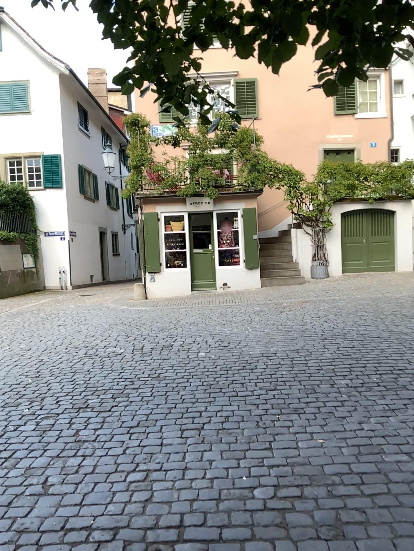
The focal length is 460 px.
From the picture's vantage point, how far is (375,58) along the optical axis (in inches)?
93.8

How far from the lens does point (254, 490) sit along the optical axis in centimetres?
277

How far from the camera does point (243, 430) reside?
3.63 meters

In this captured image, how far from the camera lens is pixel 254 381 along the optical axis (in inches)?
190

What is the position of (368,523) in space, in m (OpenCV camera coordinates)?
(0.85, 1.31, 2.41)

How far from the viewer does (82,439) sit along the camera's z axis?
12.0 feet

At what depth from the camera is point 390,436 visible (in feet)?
11.0

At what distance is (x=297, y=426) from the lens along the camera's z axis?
3646 millimetres

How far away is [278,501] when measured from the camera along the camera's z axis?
2.65m

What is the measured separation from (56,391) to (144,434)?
1655 millimetres

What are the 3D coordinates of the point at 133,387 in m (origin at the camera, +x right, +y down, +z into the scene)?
(-0.79, 1.21, 4.89)

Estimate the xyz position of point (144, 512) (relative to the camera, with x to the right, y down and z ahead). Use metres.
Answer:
(-0.36, 1.36, 2.61)

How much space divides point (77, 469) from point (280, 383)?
2.26 meters

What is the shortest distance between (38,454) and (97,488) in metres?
0.78

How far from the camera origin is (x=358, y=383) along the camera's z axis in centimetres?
449
